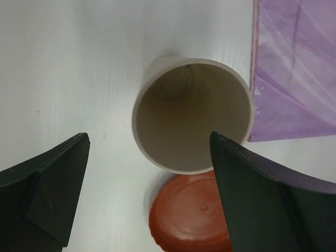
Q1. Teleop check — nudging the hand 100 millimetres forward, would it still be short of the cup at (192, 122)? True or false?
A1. false

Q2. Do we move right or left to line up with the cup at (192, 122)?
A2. right

